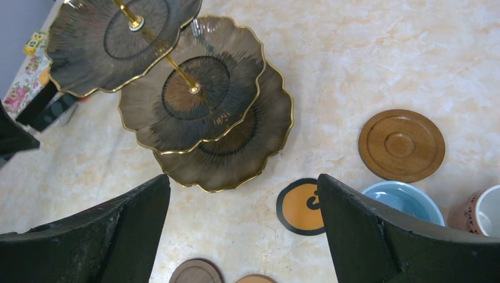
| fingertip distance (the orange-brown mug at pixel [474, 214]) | 25.5 cm |
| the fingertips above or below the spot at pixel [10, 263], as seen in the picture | above |
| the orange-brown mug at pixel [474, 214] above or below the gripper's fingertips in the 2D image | below |
